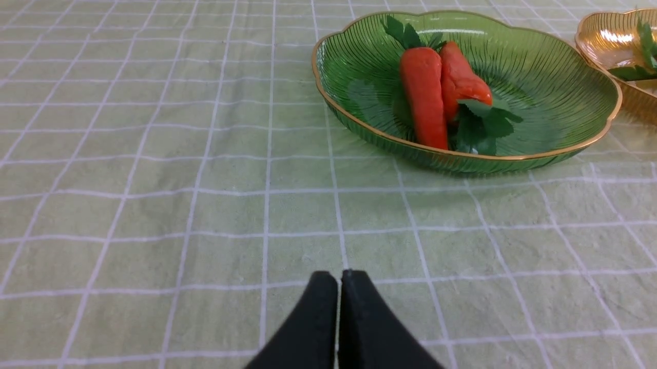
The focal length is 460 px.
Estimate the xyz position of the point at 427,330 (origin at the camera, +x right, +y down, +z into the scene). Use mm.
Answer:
(51, 74, 245)

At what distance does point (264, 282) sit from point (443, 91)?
21.5 centimetres

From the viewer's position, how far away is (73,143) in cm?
34.6

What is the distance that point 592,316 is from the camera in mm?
257

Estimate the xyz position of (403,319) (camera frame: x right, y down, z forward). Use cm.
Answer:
(3.9, 6.9, 24.9)

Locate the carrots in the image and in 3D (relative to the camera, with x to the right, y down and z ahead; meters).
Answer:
[424, 95], at (0.073, -0.075, 0.364)

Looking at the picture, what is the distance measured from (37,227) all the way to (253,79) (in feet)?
0.735

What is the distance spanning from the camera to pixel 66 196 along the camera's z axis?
30.4 centimetres

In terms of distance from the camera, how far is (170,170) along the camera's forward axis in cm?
32.8

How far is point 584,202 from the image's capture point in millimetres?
327

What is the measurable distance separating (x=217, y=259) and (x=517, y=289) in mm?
174

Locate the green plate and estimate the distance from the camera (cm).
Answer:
(564, 92), 41.3 cm

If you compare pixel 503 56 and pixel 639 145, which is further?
pixel 503 56

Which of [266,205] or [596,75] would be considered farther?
[596,75]

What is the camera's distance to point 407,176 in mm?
338

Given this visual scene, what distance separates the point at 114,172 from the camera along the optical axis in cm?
32.3

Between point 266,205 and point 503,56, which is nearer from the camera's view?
point 266,205

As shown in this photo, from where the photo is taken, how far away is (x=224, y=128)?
371 mm

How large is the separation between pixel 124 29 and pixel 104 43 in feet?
0.114
